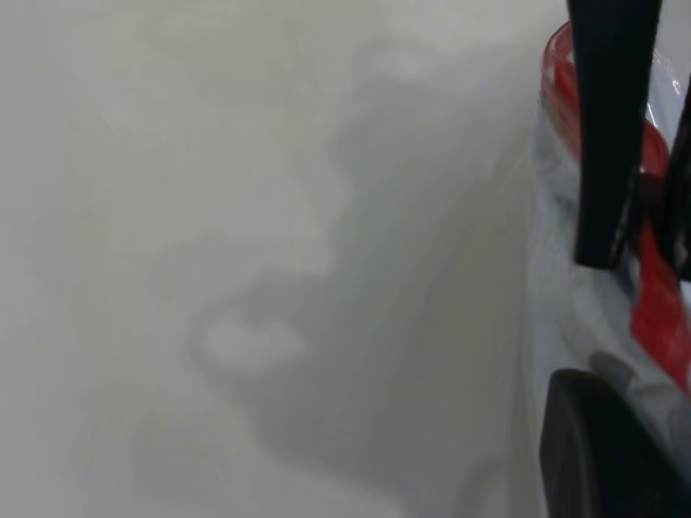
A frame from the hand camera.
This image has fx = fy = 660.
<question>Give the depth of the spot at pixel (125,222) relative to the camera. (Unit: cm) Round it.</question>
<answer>31 cm</answer>
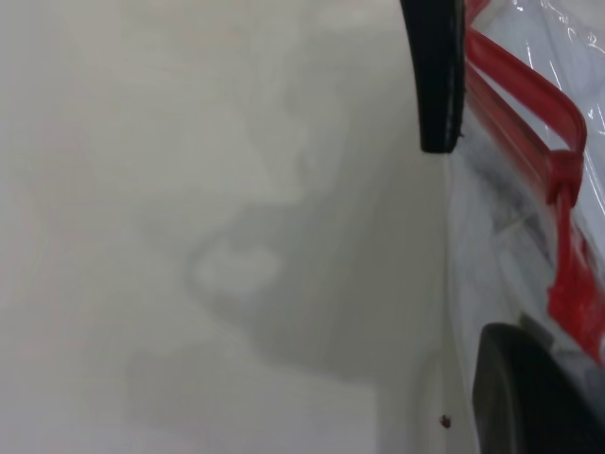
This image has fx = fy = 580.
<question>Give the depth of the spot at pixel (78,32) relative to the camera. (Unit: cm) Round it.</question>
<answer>36 cm</answer>
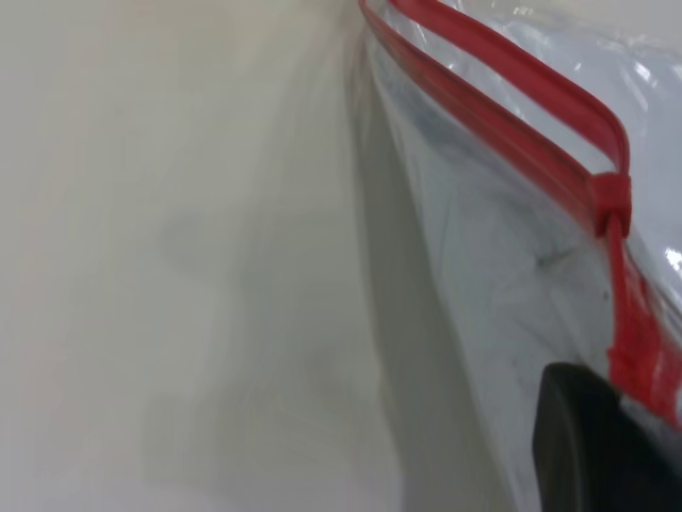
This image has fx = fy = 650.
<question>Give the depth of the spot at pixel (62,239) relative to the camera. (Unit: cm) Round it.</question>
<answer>28 cm</answer>
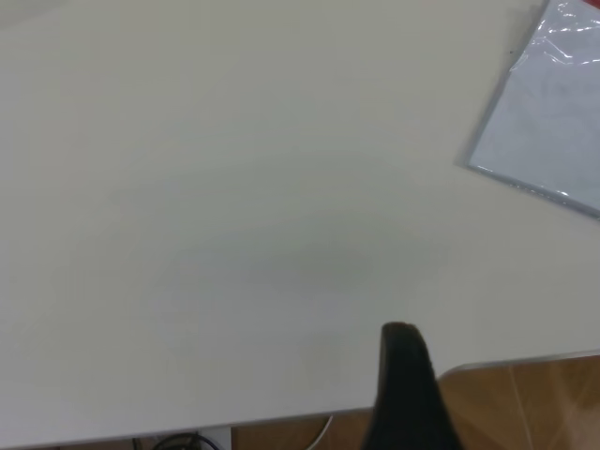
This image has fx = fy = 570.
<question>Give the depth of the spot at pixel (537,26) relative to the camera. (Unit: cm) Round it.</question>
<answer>60 cm</answer>
